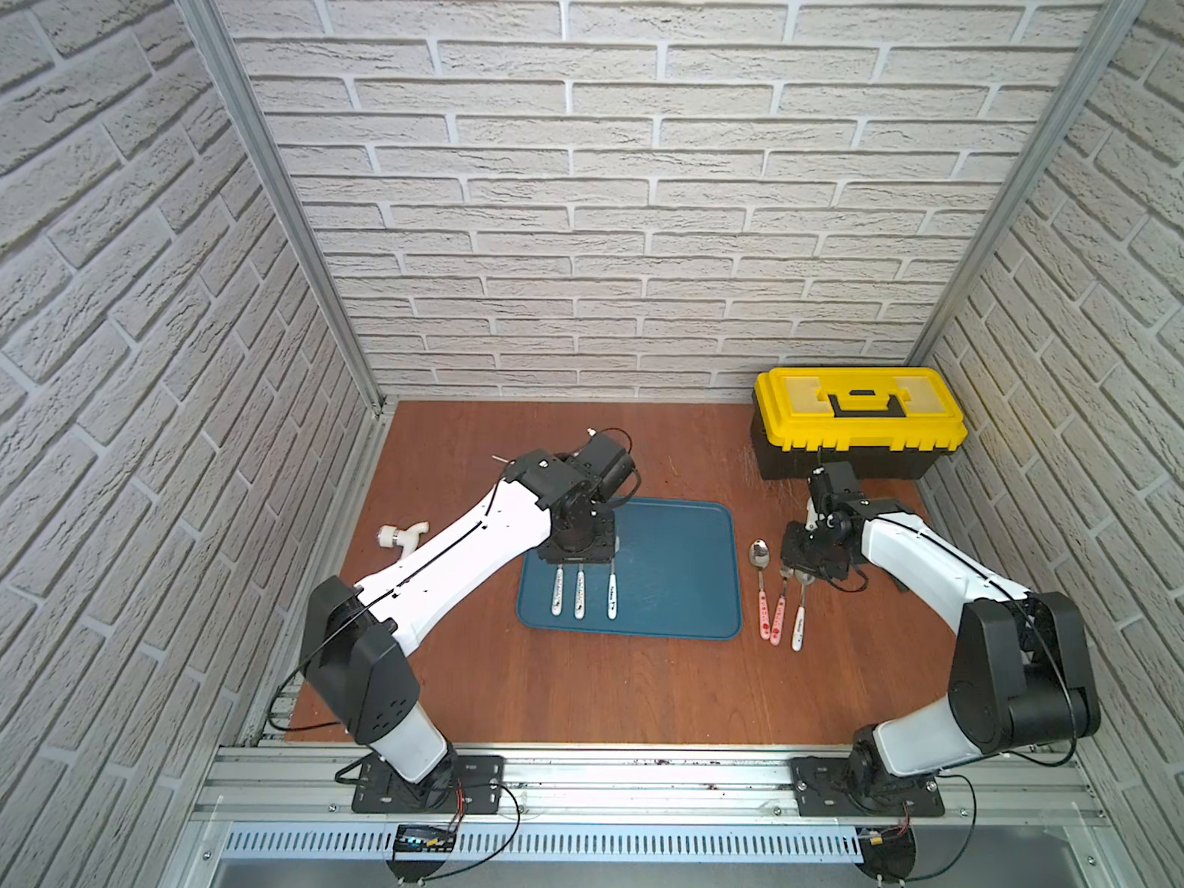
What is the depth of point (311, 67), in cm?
76.8
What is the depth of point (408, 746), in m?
0.581
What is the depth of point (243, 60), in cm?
76.1
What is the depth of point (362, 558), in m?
0.985
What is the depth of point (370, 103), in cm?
80.3
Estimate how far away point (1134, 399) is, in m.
0.687
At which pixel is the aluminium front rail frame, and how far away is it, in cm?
(553, 809), 74.5 cm
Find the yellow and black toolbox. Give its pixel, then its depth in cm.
(807, 424), 97.7 cm
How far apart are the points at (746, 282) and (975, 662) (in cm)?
76.9
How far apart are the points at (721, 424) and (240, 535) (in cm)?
91.0
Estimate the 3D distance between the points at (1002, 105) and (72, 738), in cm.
142.2
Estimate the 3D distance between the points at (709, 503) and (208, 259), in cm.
89.2
